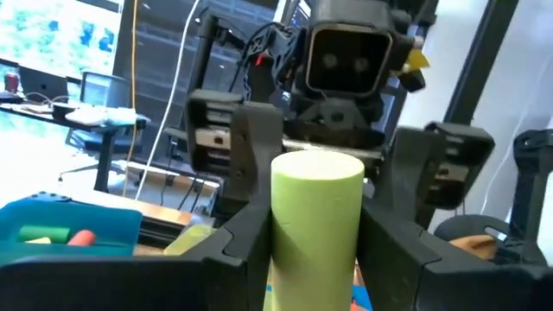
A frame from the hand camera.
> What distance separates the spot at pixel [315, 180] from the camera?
0.077 meters
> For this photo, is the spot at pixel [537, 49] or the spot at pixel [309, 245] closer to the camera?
the spot at pixel [309, 245]
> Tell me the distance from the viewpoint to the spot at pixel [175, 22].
2.820 meters
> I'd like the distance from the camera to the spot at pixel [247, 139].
0.157 meters
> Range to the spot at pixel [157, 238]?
0.525 meters
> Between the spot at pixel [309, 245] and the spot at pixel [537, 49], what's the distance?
3.510 meters
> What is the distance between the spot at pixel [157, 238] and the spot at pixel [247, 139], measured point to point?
0.454 meters
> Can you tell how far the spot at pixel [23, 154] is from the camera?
2.508 meters
